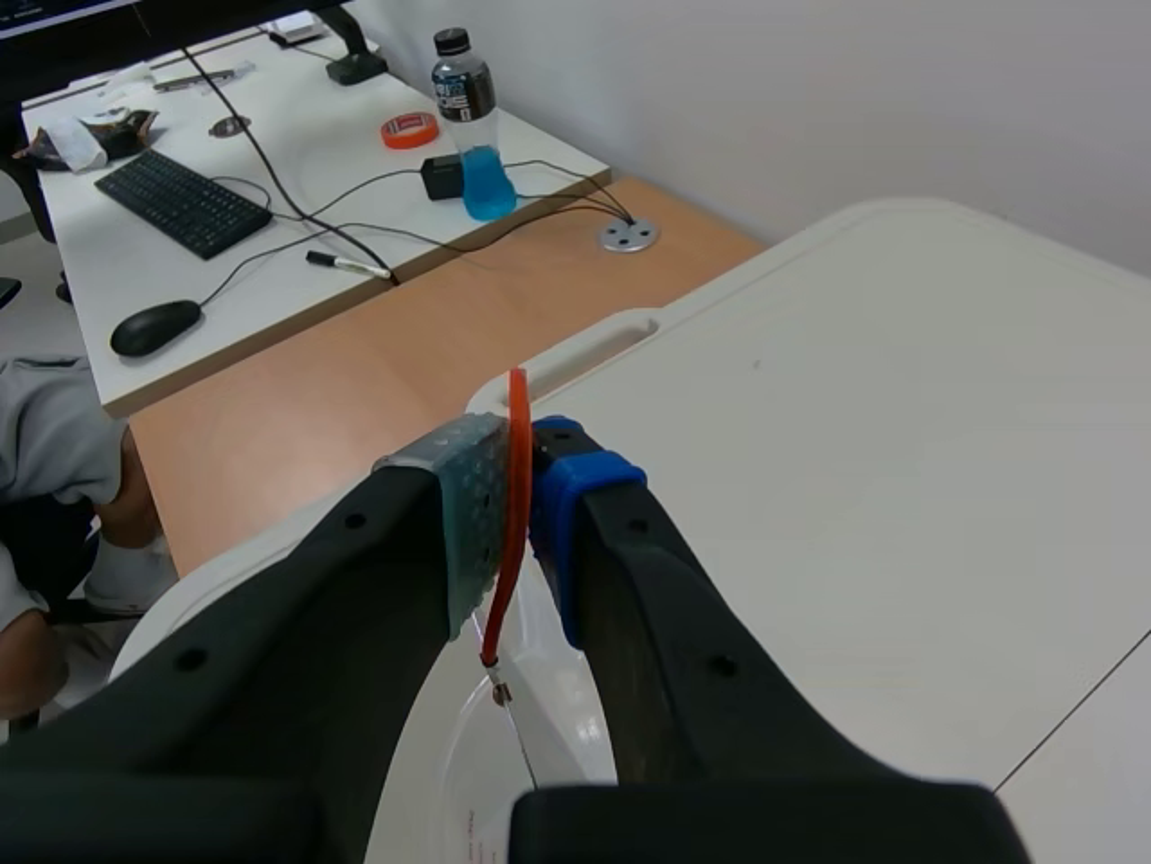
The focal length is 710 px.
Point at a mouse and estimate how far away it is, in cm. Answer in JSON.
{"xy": [150, 324], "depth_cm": 82.1}
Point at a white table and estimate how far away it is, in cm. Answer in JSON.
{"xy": [862, 414], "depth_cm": 34.8}
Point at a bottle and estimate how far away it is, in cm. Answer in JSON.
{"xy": [470, 128], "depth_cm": 85.6}
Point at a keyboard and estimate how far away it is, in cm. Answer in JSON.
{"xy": [186, 200], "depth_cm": 105.6}
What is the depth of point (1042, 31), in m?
0.49
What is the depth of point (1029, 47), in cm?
50.0
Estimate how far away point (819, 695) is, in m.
0.26
